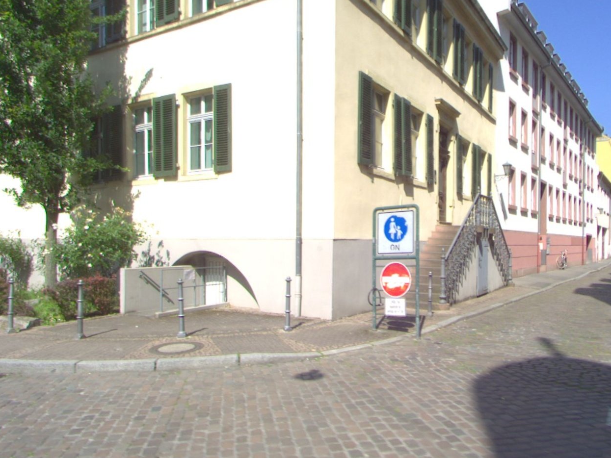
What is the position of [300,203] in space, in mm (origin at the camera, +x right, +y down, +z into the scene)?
(-85, -476, 9634)

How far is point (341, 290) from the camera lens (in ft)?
31.1

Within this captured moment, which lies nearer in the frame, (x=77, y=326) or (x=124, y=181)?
(x=77, y=326)

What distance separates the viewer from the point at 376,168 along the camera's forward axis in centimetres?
1089

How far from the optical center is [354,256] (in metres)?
9.83

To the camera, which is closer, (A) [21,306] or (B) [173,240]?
(A) [21,306]

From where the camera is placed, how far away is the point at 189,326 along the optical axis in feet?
28.8

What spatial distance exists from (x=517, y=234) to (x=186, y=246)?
627 inches

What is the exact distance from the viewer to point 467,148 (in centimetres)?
1654

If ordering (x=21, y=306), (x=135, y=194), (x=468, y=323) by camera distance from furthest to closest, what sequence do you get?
(x=135, y=194) > (x=21, y=306) > (x=468, y=323)

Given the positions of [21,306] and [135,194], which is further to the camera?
[135,194]

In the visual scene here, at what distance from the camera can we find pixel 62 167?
38.6 ft

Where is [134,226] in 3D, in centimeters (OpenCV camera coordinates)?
(-393, -5, 1191)

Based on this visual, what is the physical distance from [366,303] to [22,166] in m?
8.11

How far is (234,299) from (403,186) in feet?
15.8

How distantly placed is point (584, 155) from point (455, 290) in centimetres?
3011

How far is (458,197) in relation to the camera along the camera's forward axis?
15257 mm

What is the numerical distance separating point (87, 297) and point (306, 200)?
4.67 meters

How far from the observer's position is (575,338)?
7.69 meters

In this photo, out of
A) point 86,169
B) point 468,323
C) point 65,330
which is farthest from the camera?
point 86,169

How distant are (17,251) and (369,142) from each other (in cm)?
1164

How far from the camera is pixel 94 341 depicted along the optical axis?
25.4 ft

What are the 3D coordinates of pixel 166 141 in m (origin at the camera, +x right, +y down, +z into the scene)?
(-3.23, -1.98, 12.03)
